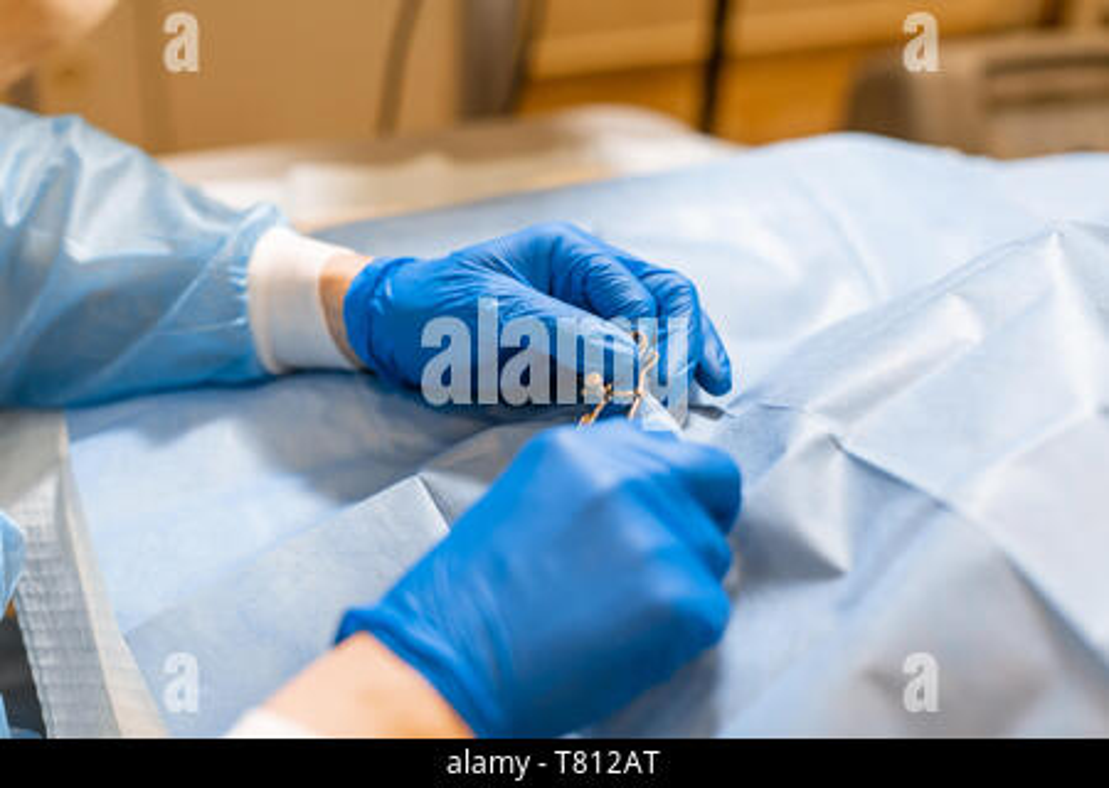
Along the viewing direction, how far away is the blue nitrile glove located at <568, 582>, in mm?
Answer: 556
If I'm looking through this camera, how far away is the white sleeve cuff located at <292, 304>, in mm?
Answer: 759
Let me know the depth of the surface at <595, 257>. In mm, please.
Answer: 700
